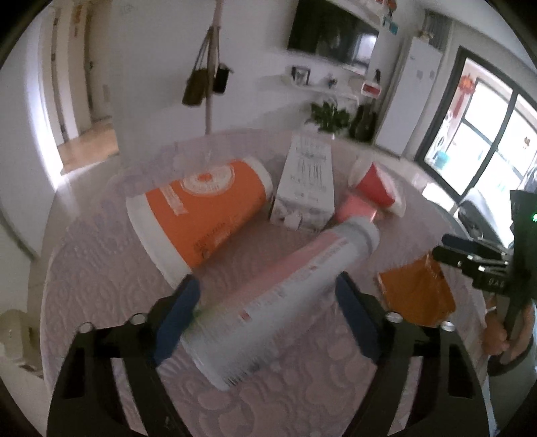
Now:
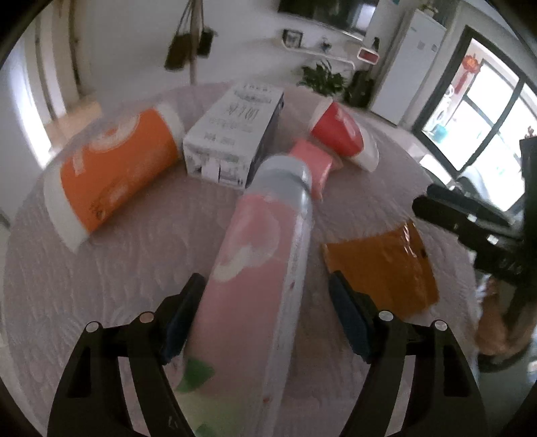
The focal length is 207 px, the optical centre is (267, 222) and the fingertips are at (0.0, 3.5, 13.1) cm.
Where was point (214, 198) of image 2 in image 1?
[295, 243]
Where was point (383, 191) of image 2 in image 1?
[410, 230]
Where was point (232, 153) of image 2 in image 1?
[317, 208]
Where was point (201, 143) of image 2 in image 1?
[292, 198]
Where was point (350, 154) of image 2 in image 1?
[386, 204]
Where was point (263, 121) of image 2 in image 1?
[329, 179]
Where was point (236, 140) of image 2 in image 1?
[318, 197]
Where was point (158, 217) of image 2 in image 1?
[250, 259]
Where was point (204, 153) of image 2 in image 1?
[292, 205]
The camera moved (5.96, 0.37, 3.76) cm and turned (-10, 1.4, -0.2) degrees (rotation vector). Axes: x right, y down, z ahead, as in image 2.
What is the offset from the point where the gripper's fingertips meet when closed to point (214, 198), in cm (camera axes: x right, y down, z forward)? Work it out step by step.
Match in image 1: (295, 243)
Lens distortion: small
Corrected for the turn = (295, 243) rotated by (10, -1.4, 0.2) degrees = (290, 207)
Parallax in x = 290 - 214 = 76 px
Pixels from centre = 290 - 267 = 23 px
Depth = (focal length * move right - pixels from centre * move ahead) / parallax = (207 * 5.96 - 23 * 3.76) / 76 = (1233.72 - 86.48) / 76 = 1147.24 / 76 = 15.1 cm
Right of the camera = (x - centre x) * depth / focal length = (214 - 267) * 15.1 / 207 = -3.9 cm
Down from the camera = (y - centre y) * depth / focal length = (198 - 222) * 15.1 / 207 = -1.8 cm
Offset = (right, down, depth) - fingertips = (-3.9, -1.8, 15.1) - (0.0, 3.5, 13.1) = (-3.9, -5.3, 2.0) cm
Between the fingers? no
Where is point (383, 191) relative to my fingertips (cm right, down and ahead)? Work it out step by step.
Match in image 1: (410, 230)
Lens distortion: too large to triangulate
Depth by eye: about 18.7 cm
Right of the camera: about 11.9 cm
Down from the camera: about -3.3 cm
Offset = (right, down, depth) - fingertips = (11.9, -3.3, 18.7) - (0.0, 3.5, 13.1) = (11.9, -6.8, 5.6) cm
Between the fingers? no
